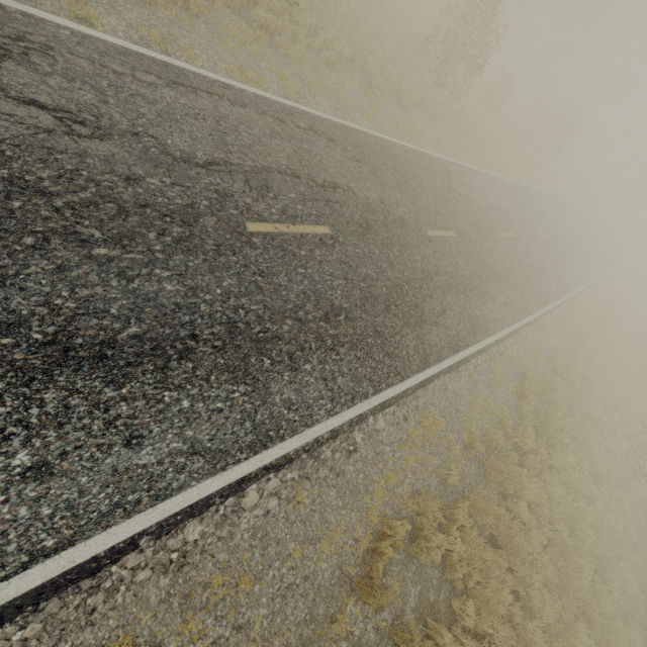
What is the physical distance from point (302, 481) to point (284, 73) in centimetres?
974

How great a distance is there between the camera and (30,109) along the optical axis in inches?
165

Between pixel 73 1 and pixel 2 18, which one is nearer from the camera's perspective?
pixel 2 18

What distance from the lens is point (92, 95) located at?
479cm

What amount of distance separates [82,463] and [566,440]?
42.0ft

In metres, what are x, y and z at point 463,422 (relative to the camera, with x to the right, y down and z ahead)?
(3.41, 2.40, 7.88)

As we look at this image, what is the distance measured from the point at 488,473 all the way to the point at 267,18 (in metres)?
12.6

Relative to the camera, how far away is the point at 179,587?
3615 mm

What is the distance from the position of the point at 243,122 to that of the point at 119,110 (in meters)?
2.34

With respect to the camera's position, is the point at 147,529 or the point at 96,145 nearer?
the point at 147,529

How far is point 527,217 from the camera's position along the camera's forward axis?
56.5ft

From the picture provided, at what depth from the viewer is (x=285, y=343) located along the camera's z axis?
531 cm

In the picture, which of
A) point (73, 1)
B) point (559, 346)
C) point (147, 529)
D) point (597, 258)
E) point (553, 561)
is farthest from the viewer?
point (597, 258)

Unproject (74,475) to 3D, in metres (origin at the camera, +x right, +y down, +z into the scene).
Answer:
(-2.52, 1.54, 3.27)

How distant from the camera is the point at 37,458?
3.15 m

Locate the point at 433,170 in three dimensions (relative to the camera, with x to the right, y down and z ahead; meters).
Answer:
(4.01, -5.59, 11.81)

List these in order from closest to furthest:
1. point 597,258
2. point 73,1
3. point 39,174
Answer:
point 39,174
point 73,1
point 597,258

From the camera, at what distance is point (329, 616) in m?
4.46

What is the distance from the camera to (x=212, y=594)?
377 centimetres

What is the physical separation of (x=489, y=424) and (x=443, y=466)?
252 cm

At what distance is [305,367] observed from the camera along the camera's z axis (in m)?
5.40

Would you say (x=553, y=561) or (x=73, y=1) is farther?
(x=553, y=561)
